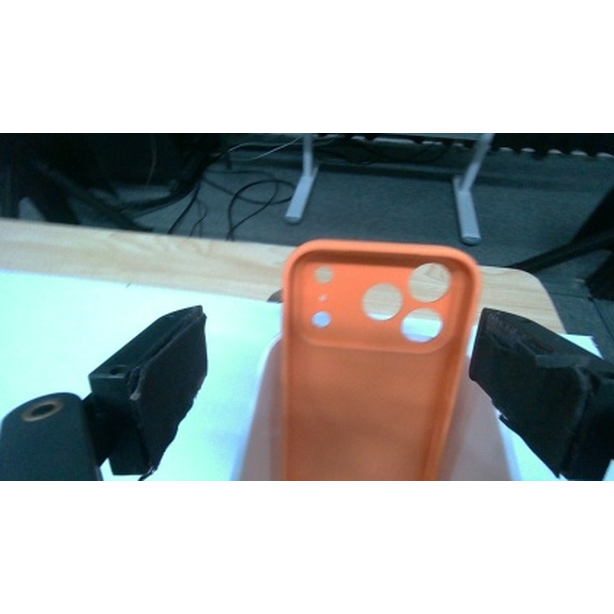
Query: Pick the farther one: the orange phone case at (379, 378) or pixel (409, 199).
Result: pixel (409, 199)
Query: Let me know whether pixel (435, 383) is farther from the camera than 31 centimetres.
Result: no
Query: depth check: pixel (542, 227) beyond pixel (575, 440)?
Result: yes
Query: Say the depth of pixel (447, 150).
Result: 175.1 centimetres
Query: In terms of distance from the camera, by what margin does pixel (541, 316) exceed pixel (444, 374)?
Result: 16.0 centimetres
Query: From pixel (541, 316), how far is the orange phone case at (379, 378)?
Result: 24.5 centimetres
